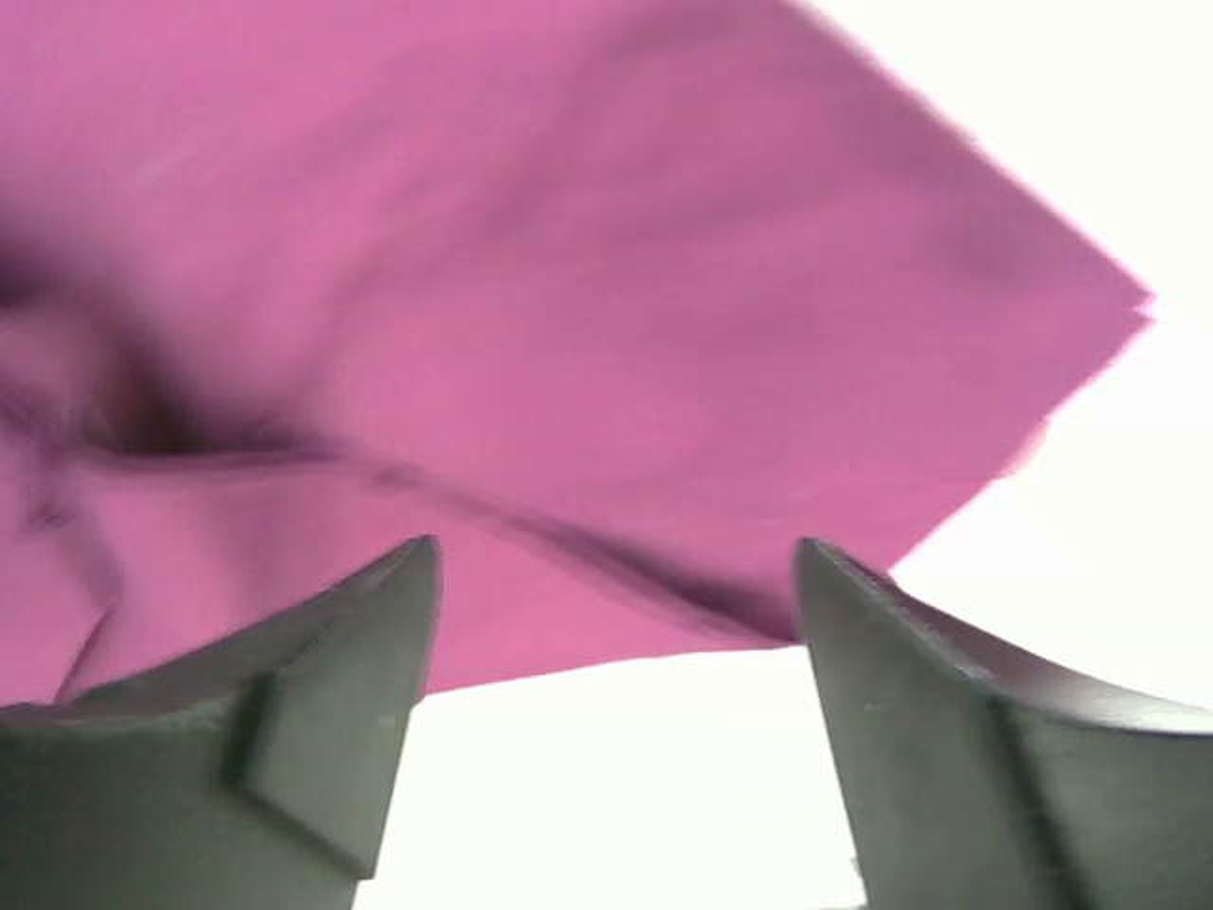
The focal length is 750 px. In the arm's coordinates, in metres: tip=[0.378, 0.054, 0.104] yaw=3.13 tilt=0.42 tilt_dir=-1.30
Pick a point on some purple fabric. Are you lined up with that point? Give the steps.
Purple fabric: pixel (613, 294)
Going straight down, the gripper lands at: (655, 392)
Gap right in the picture ≈ -0.013 m
Gap up in the picture ≈ 0.030 m
Picture right, in the arm's axes = (cos(yaw), sin(yaw)) = (cos(3.13), sin(3.13)) = (-1.000, 0.012)
Picture up, in the arm's axes = (-sin(yaw), cos(yaw)) = (-0.012, -1.000)
Move = gap right * picture right + gap up * picture up = -0.013 * (-1.000, 0.012) + 0.030 * (-0.012, -1.000) = (0.013, -0.030) m
New position = tip + move = (0.378, 0.054) + (0.013, -0.030) = (0.391, 0.024) m
Length of the move = sqrt(0.013^2 + (-0.030)^2) = 0.033 m
Lined up (within 0.02 m)? 0.033 >= 0.02, so no
